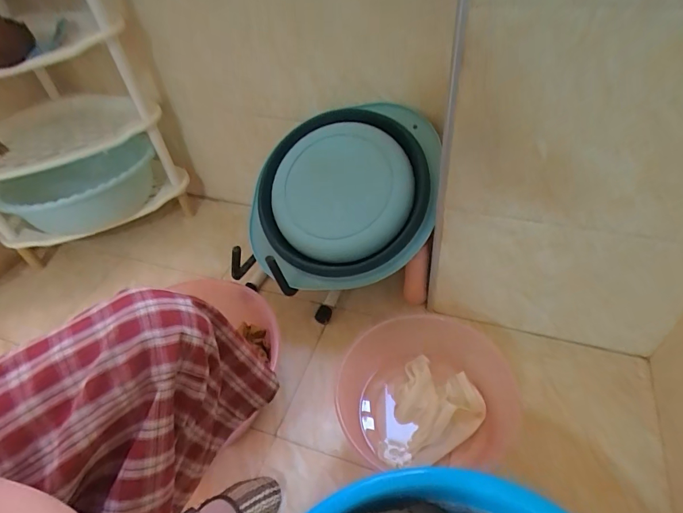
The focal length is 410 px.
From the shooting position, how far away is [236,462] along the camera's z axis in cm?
71.4

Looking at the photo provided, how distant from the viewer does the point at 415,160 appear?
0.776 metres

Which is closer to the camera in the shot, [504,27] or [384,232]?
[504,27]

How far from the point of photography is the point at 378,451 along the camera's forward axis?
683mm

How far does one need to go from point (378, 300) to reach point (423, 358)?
0.171 meters

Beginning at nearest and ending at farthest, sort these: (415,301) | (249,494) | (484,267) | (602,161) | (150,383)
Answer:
(150,383)
(602,161)
(249,494)
(484,267)
(415,301)

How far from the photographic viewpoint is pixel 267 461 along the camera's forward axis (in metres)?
0.706

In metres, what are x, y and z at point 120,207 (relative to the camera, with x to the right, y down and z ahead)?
(-0.540, -0.119, 1.004)

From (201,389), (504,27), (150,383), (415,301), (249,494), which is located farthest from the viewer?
(415,301)

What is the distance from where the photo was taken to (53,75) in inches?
40.80

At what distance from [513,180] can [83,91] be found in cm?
106.3

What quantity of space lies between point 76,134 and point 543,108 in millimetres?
1017

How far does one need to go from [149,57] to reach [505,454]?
1108mm

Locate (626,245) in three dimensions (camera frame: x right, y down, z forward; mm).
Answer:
(430, -17, 619)

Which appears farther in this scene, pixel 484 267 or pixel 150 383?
pixel 484 267

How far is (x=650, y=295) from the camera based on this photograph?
684mm

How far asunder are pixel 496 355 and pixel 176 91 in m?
0.936

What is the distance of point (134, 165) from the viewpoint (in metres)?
0.983

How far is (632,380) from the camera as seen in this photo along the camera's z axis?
29.57 inches

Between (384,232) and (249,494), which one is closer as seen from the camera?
(249,494)

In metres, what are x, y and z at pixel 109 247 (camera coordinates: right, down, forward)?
(-0.626, -0.024, 1.109)

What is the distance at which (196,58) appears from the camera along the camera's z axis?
91.3 centimetres

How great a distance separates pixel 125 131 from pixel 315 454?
83.5 centimetres
